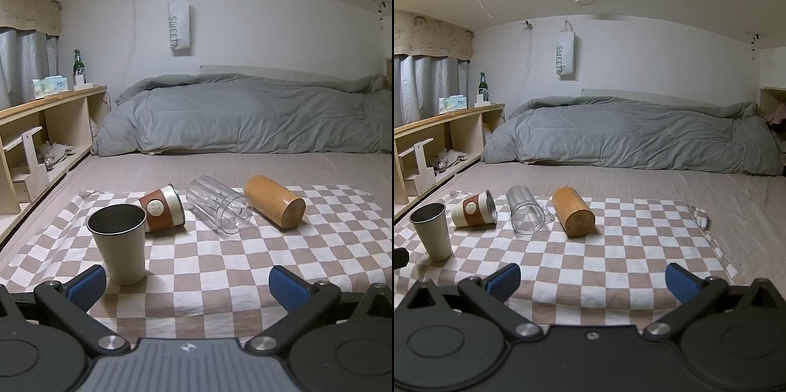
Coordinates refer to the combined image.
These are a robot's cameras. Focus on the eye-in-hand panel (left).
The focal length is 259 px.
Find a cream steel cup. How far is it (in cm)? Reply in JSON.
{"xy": [118, 244], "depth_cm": 32.6}
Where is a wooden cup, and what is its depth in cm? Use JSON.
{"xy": [274, 206], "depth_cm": 47.4}
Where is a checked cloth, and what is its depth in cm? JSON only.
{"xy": [223, 266], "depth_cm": 40.2}
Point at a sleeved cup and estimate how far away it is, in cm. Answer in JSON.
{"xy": [162, 208], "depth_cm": 46.4}
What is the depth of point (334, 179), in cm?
87.8
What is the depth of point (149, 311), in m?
0.337
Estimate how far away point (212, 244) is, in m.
0.454
